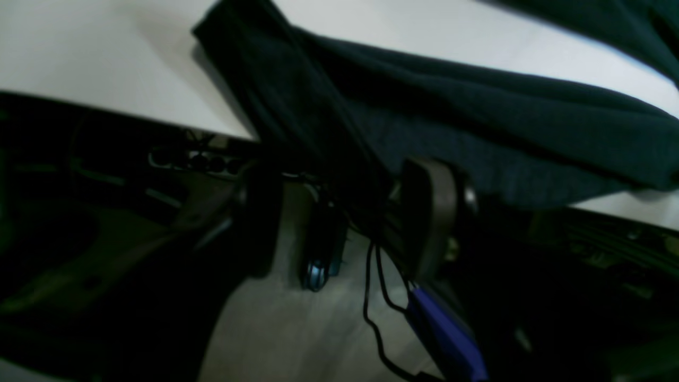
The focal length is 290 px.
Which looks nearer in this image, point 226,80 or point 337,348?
point 226,80

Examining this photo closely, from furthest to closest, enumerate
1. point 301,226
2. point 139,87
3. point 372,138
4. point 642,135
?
point 301,226 > point 642,135 > point 372,138 > point 139,87

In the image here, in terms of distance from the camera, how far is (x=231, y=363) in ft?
3.101

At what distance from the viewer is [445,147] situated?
13.6cm

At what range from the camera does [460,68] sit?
0.394ft

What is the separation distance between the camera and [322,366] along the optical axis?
105.4 centimetres

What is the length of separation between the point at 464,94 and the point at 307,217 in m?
0.787

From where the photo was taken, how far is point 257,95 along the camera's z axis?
0.101 m

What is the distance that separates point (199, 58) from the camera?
96 mm

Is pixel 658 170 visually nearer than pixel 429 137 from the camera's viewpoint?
No

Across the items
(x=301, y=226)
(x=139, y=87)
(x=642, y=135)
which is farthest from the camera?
(x=301, y=226)

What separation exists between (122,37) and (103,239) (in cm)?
84.6

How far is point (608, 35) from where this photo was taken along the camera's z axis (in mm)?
143

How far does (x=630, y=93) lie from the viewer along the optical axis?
0.526 feet

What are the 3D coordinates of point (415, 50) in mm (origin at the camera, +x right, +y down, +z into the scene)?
(29, -59, 118)

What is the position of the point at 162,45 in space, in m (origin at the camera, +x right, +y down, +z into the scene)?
(-0.059, -0.048, 0.092)

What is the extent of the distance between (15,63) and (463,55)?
0.156 meters

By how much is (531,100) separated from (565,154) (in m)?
0.044

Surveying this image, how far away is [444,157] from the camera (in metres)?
0.137

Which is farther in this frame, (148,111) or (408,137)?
(408,137)

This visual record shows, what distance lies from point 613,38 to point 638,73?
3.3 centimetres

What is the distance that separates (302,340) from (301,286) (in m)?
0.214

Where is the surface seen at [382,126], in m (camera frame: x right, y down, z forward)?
(0.016, -0.029, 0.124)
